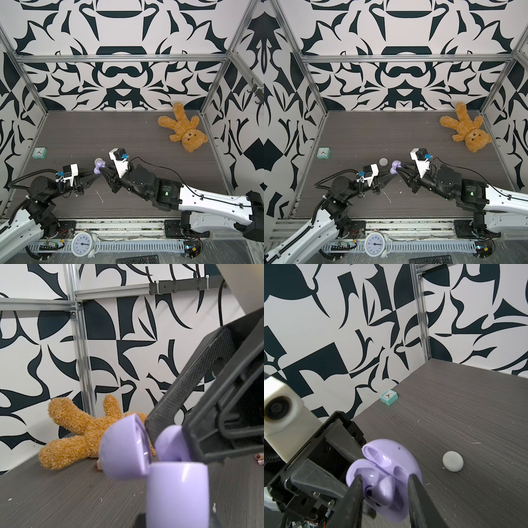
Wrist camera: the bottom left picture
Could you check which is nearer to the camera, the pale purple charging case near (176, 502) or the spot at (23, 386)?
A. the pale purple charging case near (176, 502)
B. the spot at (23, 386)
A. the pale purple charging case near (176, 502)
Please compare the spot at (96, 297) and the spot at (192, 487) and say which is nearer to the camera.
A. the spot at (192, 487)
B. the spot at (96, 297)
A. the spot at (192, 487)
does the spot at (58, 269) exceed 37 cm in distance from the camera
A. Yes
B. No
A. Yes
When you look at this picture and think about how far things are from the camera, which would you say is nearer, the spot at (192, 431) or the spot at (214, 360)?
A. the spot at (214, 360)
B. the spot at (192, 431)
B. the spot at (192, 431)
